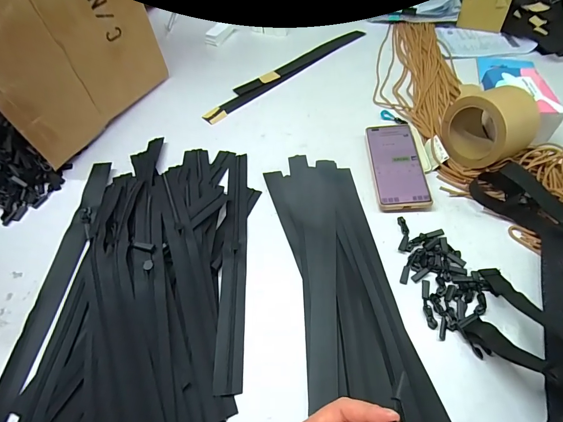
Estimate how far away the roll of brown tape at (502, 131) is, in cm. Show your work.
Edges: (440, 125), (539, 125)
Physical size ≈ 14.9 cm
Size in the image = 539 - 440 = 99 px
Focal length ≈ 330 px
Distance from the camera = focal length · physical size / size in the image = 330 · 14.9 / 99 = 49.7 cm
